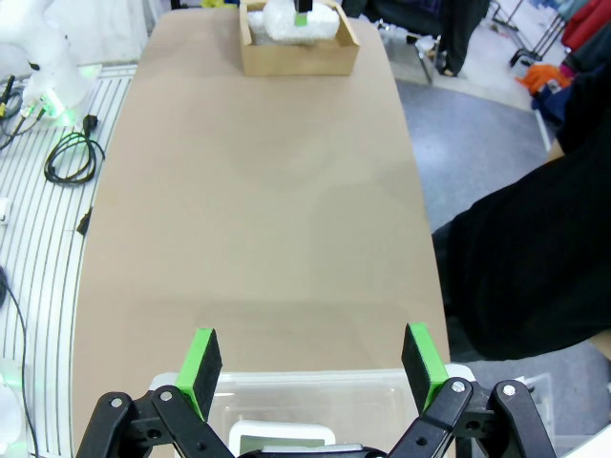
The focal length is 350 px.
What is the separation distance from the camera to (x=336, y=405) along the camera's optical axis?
1.543 feet

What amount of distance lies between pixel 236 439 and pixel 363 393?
20.1cm

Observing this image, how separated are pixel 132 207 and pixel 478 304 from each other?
68.2 centimetres

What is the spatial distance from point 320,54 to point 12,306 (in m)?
0.852

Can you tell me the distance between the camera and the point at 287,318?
0.506 m

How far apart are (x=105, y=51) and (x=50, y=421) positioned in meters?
1.993

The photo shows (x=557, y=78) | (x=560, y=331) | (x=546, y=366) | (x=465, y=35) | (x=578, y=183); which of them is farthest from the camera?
(x=557, y=78)

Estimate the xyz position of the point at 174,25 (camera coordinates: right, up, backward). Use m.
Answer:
(-0.339, 0.543, -0.736)

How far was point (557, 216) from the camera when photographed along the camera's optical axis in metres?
0.459

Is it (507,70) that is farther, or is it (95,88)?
(507,70)

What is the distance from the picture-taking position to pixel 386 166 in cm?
64.4

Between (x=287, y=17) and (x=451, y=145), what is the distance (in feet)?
5.481

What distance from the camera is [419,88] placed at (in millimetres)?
2108

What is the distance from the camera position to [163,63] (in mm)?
674

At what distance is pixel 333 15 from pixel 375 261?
499 millimetres

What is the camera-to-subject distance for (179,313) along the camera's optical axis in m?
0.483

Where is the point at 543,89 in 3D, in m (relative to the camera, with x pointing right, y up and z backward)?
(2.003, 1.242, -2.266)

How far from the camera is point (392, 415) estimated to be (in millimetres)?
473

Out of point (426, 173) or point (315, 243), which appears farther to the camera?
point (426, 173)

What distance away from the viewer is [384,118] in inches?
27.33

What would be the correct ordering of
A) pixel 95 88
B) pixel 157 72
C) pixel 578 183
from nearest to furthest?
1. pixel 578 183
2. pixel 157 72
3. pixel 95 88

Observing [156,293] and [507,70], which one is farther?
[507,70]

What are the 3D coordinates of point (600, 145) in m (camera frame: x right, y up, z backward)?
(0.438, 0.136, -0.372)
